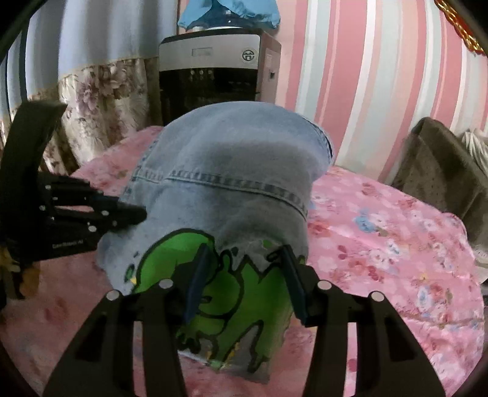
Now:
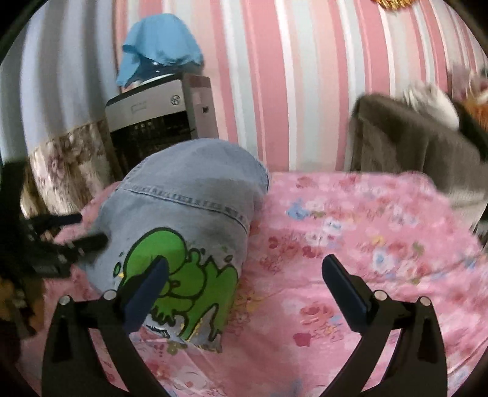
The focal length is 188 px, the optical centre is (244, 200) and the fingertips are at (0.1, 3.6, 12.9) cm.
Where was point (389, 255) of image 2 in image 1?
[429, 295]
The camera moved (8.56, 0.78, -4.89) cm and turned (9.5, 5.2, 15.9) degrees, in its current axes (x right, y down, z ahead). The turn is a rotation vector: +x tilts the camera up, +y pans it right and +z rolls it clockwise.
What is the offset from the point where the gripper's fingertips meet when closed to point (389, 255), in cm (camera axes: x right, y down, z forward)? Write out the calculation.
Same point in image 1: (429, 295)
Lens distortion: too large to triangulate
Depth by eye ≈ 19.8 cm
Right of the camera ≈ 20.6 cm
Down from the camera ≈ 7.7 cm
Offset = (right, down, depth) - fingertips = (20.6, 7.7, 19.8) - (0.1, 3.6, 12.9) = (20.5, 4.1, 6.9) cm
Between the fingers? no
